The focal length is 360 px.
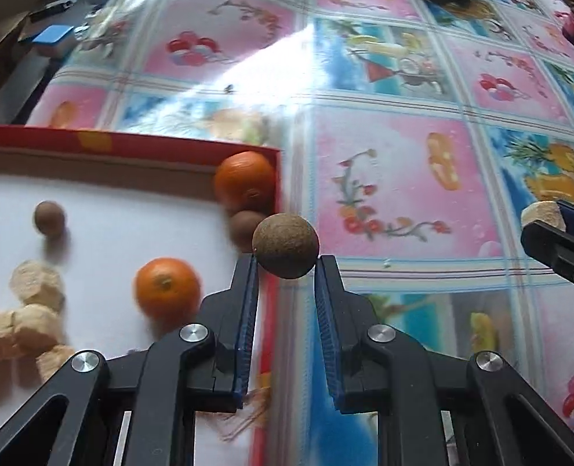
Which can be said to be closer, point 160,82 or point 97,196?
point 97,196

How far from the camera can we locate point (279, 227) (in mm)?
123

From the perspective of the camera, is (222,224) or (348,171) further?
(348,171)

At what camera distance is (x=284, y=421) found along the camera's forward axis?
6.40 inches

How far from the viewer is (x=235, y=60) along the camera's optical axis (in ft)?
0.937

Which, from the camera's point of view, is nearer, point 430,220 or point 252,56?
point 430,220

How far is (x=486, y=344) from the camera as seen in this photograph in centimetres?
18.2

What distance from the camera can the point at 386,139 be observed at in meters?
0.250

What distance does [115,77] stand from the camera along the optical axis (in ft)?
0.829

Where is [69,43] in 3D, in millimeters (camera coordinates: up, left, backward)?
(171, 209, -257)

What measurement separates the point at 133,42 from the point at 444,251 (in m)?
0.300

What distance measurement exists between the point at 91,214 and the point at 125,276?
0.163 ft

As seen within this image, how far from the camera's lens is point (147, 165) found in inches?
8.61

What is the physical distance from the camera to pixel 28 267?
0.513ft

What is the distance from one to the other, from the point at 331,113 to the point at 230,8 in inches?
6.26

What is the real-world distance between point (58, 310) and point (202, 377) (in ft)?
0.466

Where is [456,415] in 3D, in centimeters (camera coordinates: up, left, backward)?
(-4.4, -3.9, -6.9)
